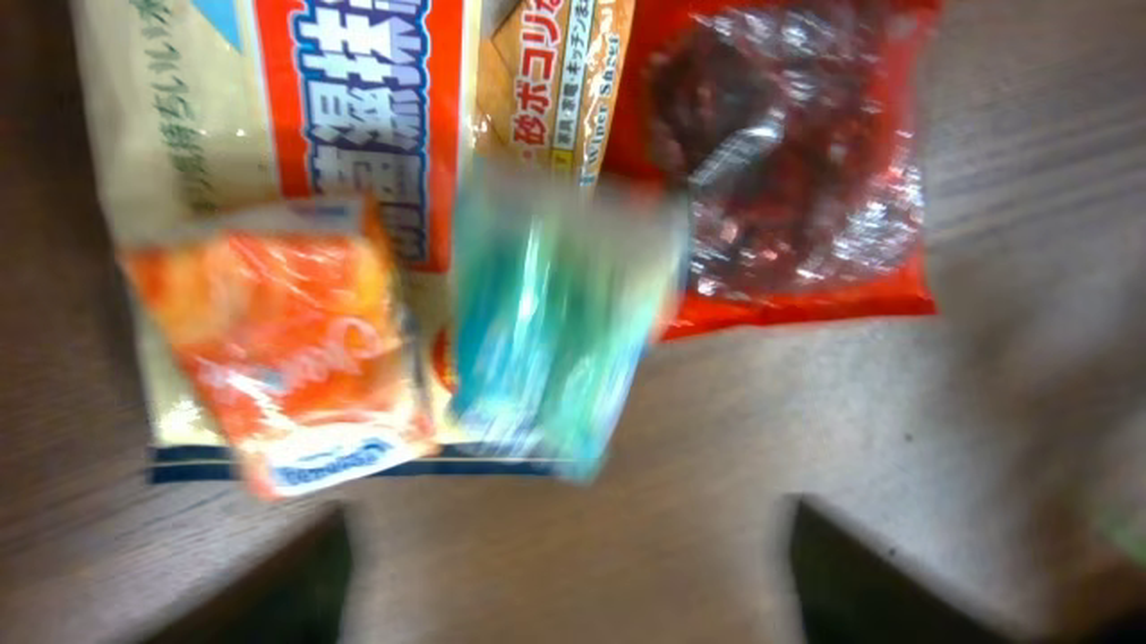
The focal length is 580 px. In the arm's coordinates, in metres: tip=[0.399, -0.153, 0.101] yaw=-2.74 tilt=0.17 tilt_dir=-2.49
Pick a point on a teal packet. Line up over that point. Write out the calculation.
Teal packet: at (566, 256)
Where the gripper would land: (536, 377)
Error right in the image ≈ 0.009 m
Error up in the image ≈ 0.028 m
Image right, in the arm's axes = (cos(yaw), sin(yaw)) = (cos(-2.74), sin(-2.74)) = (-0.920, -0.391)
Image up, in the arm's axes = (-sin(yaw), cos(yaw)) = (0.391, -0.920)
Move = error right × image right + error up × image up = 0.009 × (-0.920, -0.391) + 0.028 × (0.391, -0.920) = (0.003, -0.029) m
New position = tip + move = (0.399, -0.153) + (0.003, -0.029) = (0.402, -0.182) m
Distance to move = √(0.003² + (-0.029)²) = 0.029 m
Lined up before the move (within 0.02 m)? 0.029 ≥ 0.02, so no
